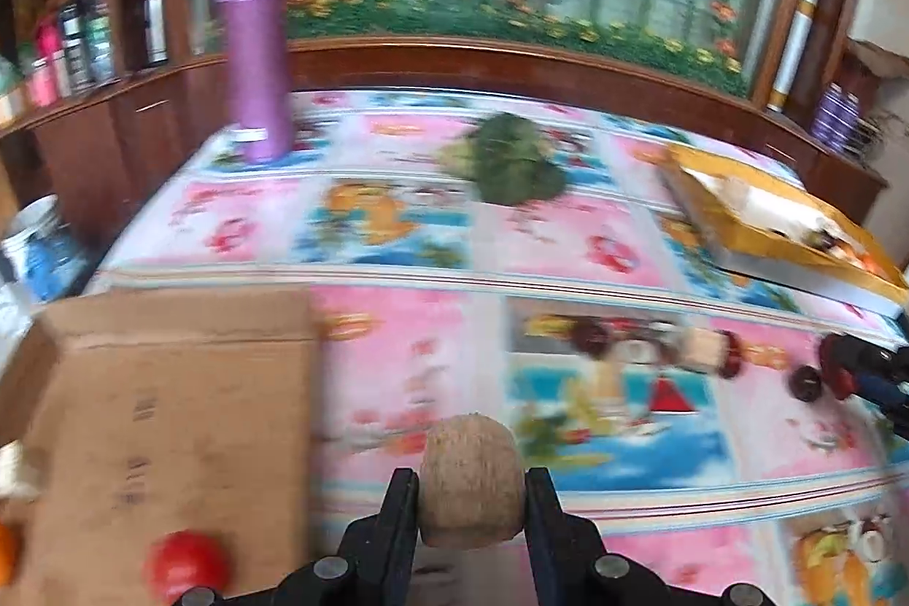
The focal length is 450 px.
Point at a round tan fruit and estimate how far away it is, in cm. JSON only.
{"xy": [471, 482], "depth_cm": 10.6}
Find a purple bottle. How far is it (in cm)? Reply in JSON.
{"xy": [256, 55], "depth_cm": 30.3}
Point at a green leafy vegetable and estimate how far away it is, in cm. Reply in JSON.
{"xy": [510, 161], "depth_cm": 34.4}
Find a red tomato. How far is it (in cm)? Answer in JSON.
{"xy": [187, 566], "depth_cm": 12.8}
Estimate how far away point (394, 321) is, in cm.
25.7
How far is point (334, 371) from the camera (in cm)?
23.0
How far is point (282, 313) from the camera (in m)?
0.220
